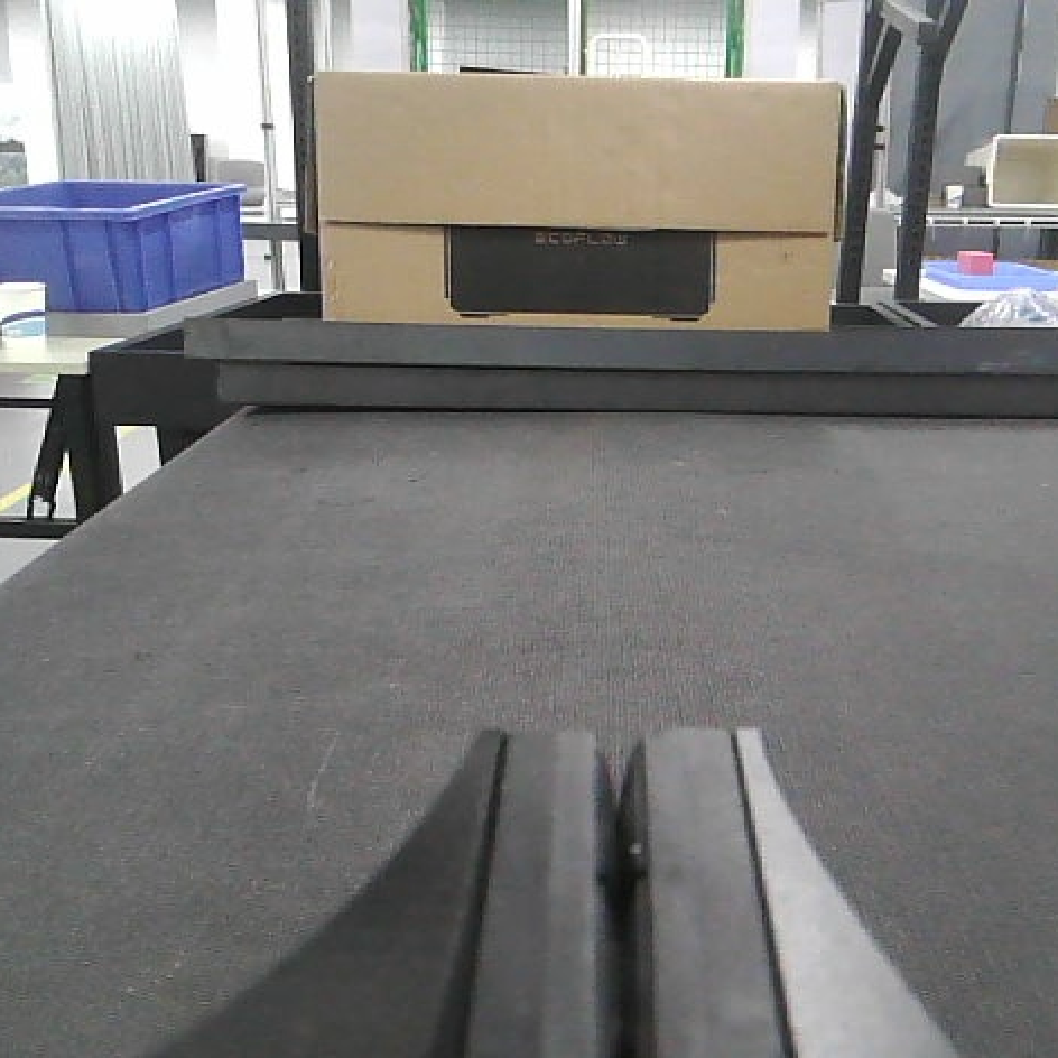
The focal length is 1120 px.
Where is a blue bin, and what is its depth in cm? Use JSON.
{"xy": [75, 245], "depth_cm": 149.1}
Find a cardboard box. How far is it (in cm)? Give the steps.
Position in the image: (581, 202)
Opposite edges: (319, 195), (841, 204)
Size in the image = √((841 - 319)² + (204 - 195)²) = 522 px
Real size ≈ 45.1 cm
Distance from the camera = focal length × real size / size in the image = 1120 × 45.1 / 522 = 96.8 cm
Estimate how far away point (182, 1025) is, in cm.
30.8
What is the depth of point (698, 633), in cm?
55.4
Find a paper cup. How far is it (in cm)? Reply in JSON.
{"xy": [19, 305], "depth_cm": 142.8}
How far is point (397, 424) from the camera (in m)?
0.948
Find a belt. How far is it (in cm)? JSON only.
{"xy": [624, 563], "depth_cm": 64.2}
